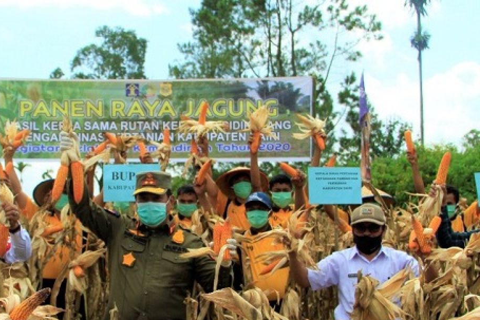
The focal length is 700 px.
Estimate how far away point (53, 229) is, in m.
5.727
